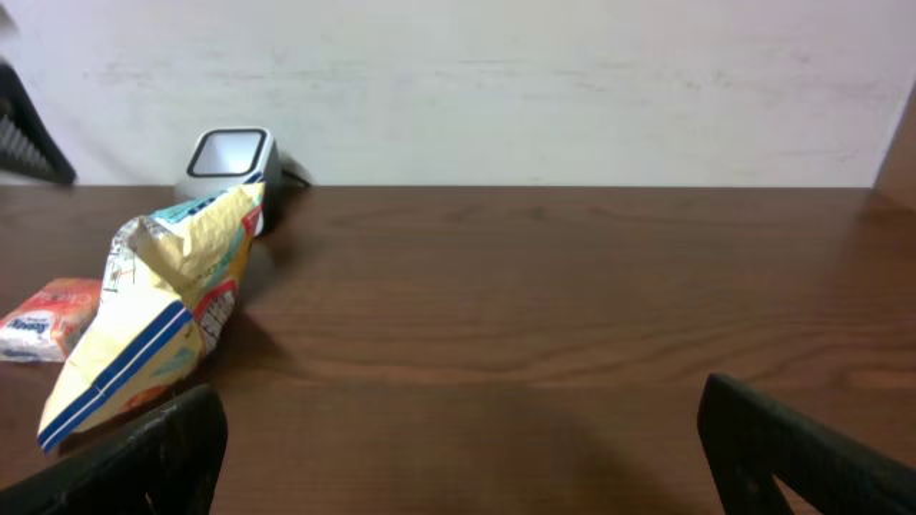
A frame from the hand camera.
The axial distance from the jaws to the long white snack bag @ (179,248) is 0.21 m.
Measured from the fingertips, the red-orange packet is 0.37 m away.
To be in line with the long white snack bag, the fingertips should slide 0.19 m left.
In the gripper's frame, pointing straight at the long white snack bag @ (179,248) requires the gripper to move down.
